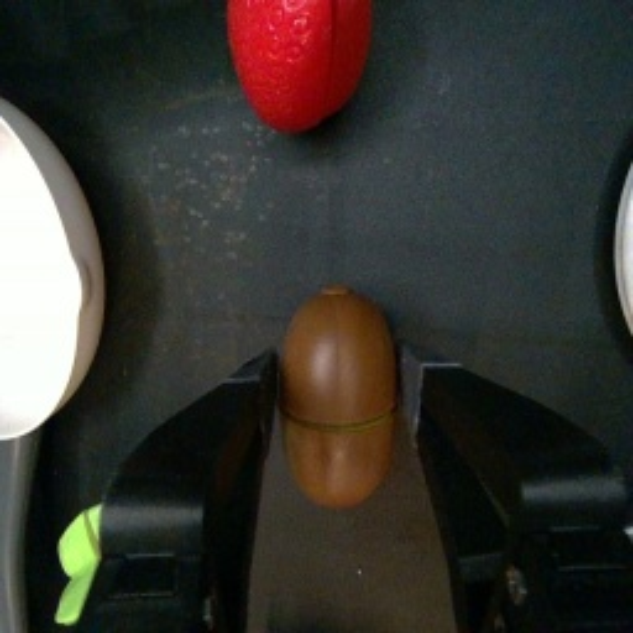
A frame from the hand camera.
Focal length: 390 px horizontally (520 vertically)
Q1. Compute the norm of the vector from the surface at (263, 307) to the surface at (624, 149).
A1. About 135 millimetres

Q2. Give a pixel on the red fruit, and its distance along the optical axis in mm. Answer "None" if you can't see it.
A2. (302, 55), 105 millimetres

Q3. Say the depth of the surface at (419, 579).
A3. About 168 millimetres

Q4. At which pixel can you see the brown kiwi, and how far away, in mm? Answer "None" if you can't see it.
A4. (337, 396), 123 millimetres

